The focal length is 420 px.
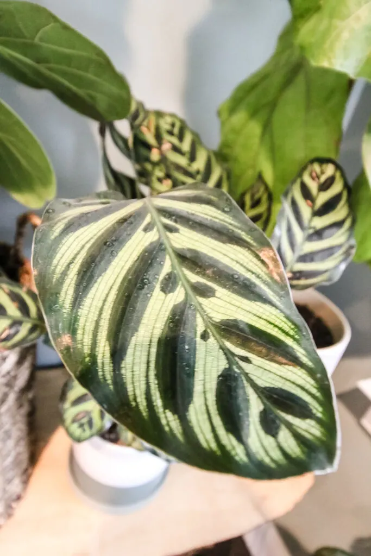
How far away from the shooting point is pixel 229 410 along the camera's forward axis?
23 cm

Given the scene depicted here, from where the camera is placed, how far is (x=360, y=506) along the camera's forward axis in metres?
0.77

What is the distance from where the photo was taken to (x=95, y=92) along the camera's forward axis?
1.33ft

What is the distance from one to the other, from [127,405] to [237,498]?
46 cm

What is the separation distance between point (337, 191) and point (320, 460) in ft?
0.86

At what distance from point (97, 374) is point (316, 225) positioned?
270mm

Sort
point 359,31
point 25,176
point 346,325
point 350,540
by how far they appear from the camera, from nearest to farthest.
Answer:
point 359,31
point 25,176
point 346,325
point 350,540

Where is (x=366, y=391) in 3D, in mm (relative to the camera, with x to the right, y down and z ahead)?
(322, 202, 743)

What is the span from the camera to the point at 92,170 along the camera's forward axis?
0.65 meters

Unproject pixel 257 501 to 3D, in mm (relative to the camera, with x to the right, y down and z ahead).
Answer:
(104, 325, 606)

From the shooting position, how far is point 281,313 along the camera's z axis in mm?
258

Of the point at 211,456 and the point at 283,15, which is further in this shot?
the point at 283,15

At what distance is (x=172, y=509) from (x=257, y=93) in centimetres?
56

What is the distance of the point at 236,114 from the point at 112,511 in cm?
54

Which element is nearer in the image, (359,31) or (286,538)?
(359,31)

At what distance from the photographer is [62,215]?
0.30 m

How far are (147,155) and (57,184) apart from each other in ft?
0.90

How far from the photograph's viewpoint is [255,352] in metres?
0.24

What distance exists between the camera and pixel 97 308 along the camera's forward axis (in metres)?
0.25

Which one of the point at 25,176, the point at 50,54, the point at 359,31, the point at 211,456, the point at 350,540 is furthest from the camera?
the point at 350,540

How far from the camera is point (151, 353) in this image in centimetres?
24

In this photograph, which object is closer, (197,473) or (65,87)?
(65,87)

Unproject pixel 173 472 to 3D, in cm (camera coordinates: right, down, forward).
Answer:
(-2, 29, 63)
